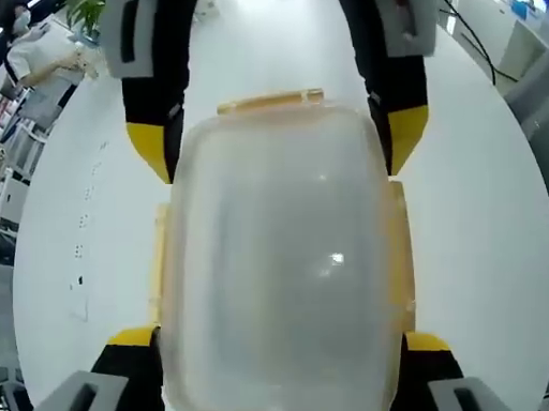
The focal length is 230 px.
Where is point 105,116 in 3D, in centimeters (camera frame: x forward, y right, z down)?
(32.8, -33.0, -18.4)

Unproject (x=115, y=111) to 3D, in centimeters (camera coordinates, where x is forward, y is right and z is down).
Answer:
(31.8, -29.4, -18.1)

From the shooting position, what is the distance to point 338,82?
0.684 feet

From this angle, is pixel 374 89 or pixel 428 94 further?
pixel 428 94

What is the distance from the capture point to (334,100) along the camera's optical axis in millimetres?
201

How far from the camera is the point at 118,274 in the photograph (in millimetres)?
192

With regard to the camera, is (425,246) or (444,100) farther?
(444,100)

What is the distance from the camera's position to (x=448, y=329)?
0.361 feet

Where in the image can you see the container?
[280,283]

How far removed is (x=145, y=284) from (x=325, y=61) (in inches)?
12.11

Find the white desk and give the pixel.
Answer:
[478,218]

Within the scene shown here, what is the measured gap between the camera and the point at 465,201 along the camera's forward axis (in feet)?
0.46

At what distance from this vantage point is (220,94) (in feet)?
0.79

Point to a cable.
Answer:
[471,31]

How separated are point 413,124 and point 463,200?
12.0 centimetres

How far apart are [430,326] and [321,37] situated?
352 mm

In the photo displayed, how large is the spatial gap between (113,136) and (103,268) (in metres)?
0.21

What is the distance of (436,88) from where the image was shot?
183 millimetres

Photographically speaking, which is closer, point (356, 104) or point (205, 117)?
point (356, 104)

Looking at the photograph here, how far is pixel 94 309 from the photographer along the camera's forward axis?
0.19 m
